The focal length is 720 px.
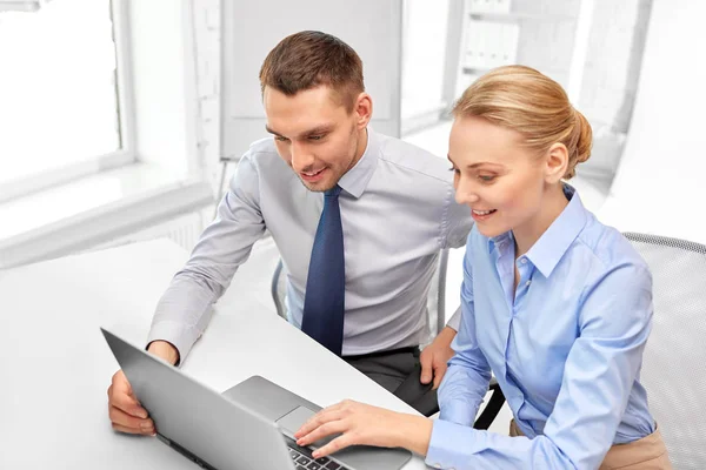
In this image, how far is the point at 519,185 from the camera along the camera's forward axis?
1.01 m

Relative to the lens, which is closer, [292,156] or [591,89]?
[292,156]

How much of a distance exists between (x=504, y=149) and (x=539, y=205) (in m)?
0.12

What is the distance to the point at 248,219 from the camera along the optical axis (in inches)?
60.9

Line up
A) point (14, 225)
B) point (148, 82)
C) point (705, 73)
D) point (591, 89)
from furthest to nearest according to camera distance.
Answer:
point (591, 89) > point (705, 73) > point (148, 82) > point (14, 225)

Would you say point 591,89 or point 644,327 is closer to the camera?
point 644,327

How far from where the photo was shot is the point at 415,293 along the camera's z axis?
160cm

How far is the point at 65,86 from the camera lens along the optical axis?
8.61 feet

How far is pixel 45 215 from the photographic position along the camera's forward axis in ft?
7.69

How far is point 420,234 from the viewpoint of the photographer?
4.95 ft

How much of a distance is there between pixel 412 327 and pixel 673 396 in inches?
22.9

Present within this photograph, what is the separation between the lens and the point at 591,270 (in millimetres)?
1019

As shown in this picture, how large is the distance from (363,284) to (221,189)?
1.37 meters

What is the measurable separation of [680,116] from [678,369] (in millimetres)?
2621

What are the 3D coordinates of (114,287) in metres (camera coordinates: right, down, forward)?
(-0.49, 0.11, 1.49)

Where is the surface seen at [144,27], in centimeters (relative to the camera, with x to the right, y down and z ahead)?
(-77, -76, 264)

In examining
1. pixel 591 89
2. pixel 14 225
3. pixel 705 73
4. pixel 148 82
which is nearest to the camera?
pixel 14 225

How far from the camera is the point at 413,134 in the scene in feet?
14.4

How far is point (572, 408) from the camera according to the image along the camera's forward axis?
0.97m

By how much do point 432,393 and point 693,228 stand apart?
239cm

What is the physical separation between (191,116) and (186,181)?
9.6 inches

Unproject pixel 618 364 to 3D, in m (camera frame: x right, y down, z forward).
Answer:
(0.36, 0.17, 0.97)
